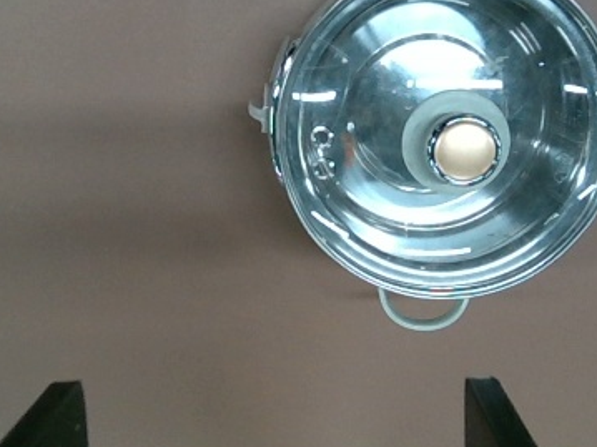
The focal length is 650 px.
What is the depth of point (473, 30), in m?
0.519
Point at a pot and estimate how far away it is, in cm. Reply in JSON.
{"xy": [441, 115], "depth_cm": 40.1}
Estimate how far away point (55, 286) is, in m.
0.604
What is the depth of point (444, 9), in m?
0.512
